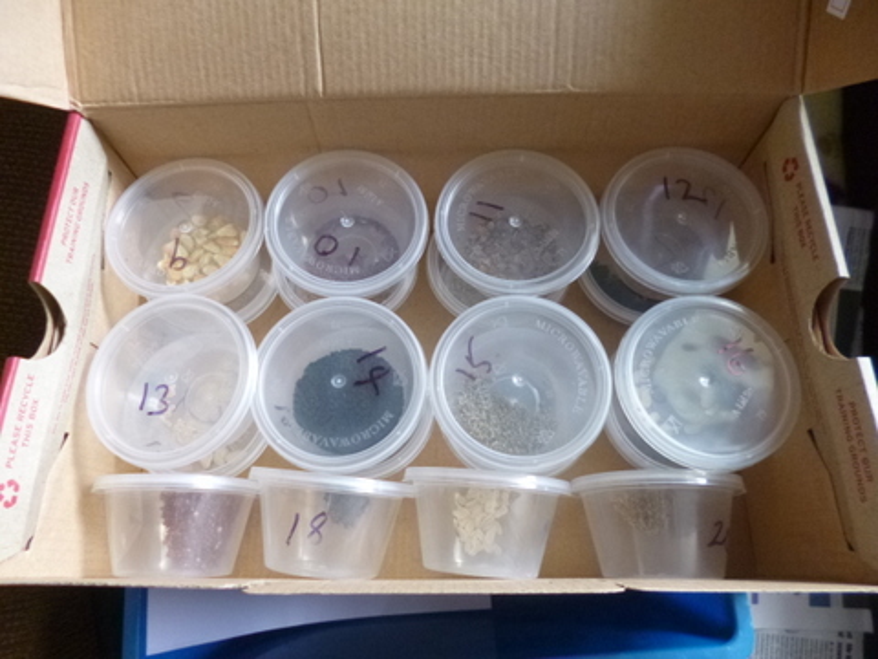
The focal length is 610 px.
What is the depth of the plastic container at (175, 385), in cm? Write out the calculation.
Edge pixels: (174, 294), (174, 472)
Real size: about 8.3 cm
Size in pixels = 472 - 294 = 178 px
Distance from the camera = focal length * real size / size in pixels = 610 * 8.3 / 178 = 28.4 cm
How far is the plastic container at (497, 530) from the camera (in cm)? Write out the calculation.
Edge pixels: (404, 478), (570, 495)
Real size: about 7.7 cm
Size in pixels = sqrt((570 - 404)^2 + (495 - 478)^2) = 167 px
Distance from the camera = focal length * real size / size in pixels = 610 * 7.7 / 167 = 28.1 cm
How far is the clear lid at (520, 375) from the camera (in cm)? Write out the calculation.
Edge pixels: (430, 385), (611, 385)
Real size: about 8.1 cm
Size in pixels = 611 - 430 = 181 px
Distance from the camera = focal length * real size / size in pixels = 610 * 8.1 / 181 = 27.3 cm
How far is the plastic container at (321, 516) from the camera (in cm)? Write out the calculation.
Edge pixels: (249, 478), (413, 497)
Real size: about 7.8 cm
Size in pixels = sqrt((413 - 249)^2 + (497 - 478)^2) = 165 px
Distance from the camera = focal length * real size / size in pixels = 610 * 7.8 / 165 = 28.8 cm
